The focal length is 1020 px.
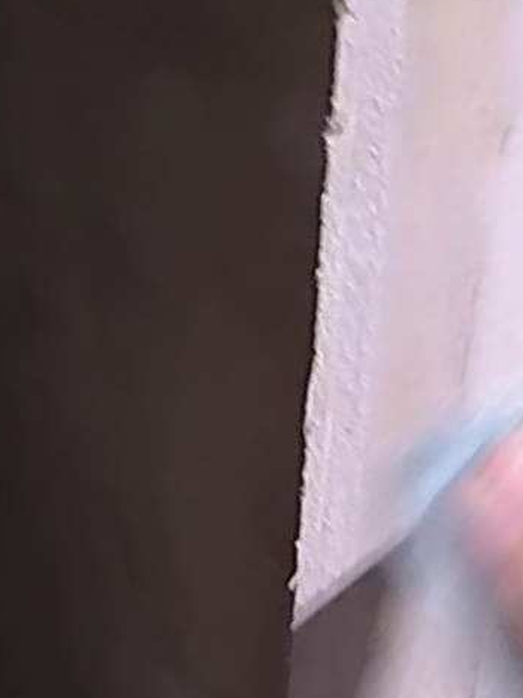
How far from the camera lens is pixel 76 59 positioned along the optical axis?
870 mm

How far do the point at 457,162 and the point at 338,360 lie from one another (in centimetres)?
5.5

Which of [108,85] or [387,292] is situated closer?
[387,292]

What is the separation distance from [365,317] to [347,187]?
33 millimetres

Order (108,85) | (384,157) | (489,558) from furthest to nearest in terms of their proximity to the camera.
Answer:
(108,85), (384,157), (489,558)

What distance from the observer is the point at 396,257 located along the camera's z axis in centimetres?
25.7

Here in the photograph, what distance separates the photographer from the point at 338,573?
0.898ft

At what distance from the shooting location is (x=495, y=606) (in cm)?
16.7

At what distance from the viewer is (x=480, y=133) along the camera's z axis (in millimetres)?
257

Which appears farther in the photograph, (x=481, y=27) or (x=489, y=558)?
(x=481, y=27)

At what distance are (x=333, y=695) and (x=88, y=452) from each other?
0.675 metres

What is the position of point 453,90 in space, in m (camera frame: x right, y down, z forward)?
(0.044, -0.060, 0.250)

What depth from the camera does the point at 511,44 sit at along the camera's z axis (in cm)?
25.4

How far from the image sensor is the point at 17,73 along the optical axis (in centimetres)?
86.2

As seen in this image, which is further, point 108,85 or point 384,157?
point 108,85

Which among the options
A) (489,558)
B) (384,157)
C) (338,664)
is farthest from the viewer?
(338,664)

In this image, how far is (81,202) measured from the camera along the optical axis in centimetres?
91.3

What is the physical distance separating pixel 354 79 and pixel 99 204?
70.4 cm

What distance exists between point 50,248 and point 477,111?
714 millimetres

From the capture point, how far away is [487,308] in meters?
0.276

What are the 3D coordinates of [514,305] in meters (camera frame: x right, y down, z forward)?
(0.066, -0.011, 0.279)

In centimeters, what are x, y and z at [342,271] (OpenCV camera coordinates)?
(1.9, -1.8, 25.0)

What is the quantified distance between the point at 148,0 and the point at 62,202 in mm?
183
